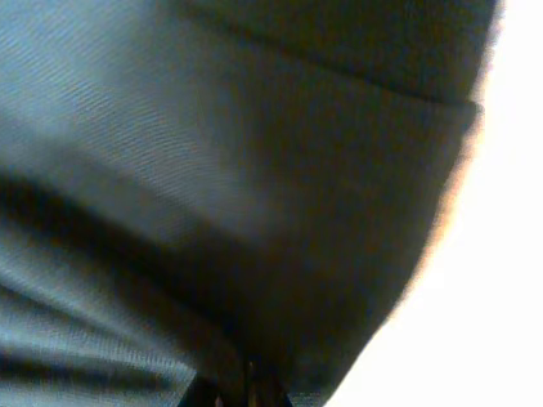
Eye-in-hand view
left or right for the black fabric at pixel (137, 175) left
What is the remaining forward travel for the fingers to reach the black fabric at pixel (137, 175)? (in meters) around 0.019 meters
